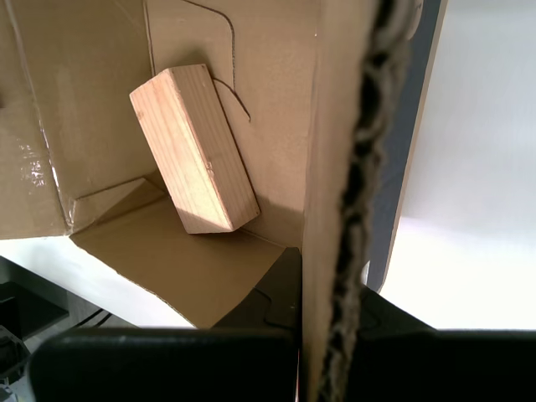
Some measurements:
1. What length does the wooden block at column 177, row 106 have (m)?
0.125 m
